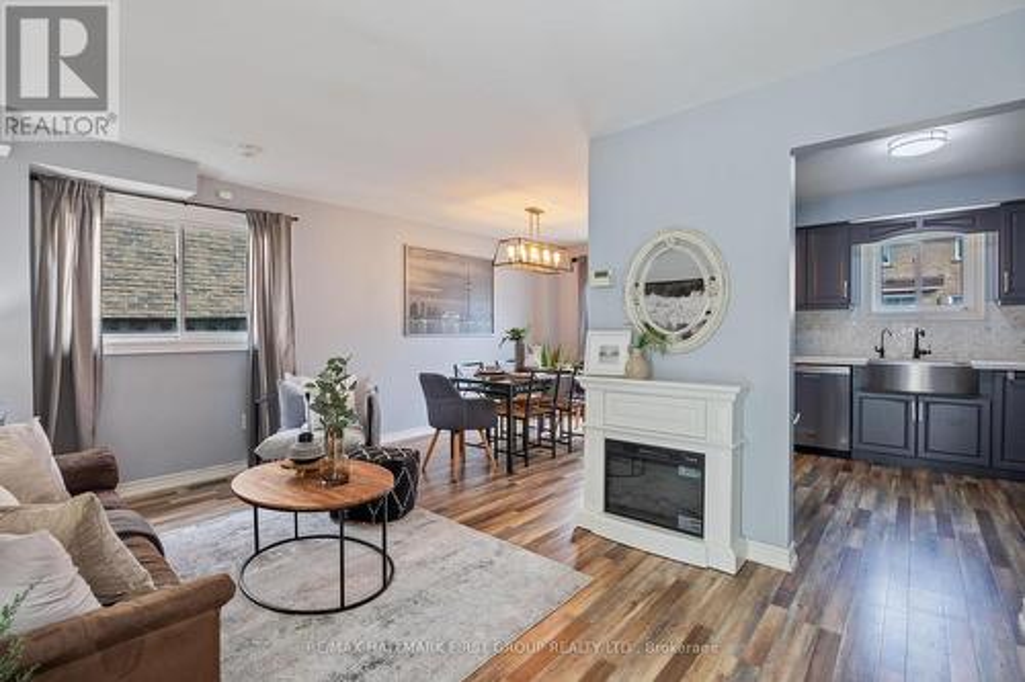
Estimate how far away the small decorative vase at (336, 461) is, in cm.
251.5
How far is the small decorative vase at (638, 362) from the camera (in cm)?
310.2
